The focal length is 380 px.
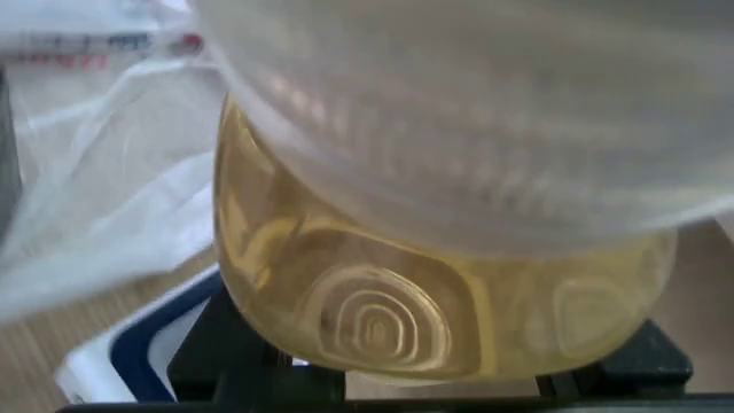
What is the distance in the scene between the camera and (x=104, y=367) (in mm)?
176

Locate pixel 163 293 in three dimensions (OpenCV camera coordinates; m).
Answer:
(-0.130, 0.056, 0.239)

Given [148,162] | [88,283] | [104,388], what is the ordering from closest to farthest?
[104,388], [88,283], [148,162]

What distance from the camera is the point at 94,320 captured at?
0.224 metres

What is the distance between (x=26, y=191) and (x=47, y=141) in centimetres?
3.9

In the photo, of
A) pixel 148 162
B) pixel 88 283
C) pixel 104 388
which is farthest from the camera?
pixel 148 162

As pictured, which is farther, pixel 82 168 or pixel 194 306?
pixel 82 168

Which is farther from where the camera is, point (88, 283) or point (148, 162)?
point (148, 162)

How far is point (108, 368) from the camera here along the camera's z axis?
176 millimetres

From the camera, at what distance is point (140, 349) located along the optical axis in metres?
0.185

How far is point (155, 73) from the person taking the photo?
324 millimetres

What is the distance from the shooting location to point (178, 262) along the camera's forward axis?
22.9 cm

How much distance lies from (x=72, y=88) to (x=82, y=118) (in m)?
0.023

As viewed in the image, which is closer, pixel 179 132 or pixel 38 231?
pixel 38 231

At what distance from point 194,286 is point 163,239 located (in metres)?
0.055

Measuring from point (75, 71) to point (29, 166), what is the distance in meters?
0.079

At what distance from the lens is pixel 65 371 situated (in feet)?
0.677

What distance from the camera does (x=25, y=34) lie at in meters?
0.234

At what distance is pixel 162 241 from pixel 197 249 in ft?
0.073

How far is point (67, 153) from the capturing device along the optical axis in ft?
0.838

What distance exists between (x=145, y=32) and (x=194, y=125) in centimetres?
8.0

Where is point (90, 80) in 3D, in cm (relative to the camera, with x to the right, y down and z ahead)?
(-20.9, -9.5, 28.1)

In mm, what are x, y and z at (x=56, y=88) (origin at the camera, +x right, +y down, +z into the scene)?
(-219, -84, 263)
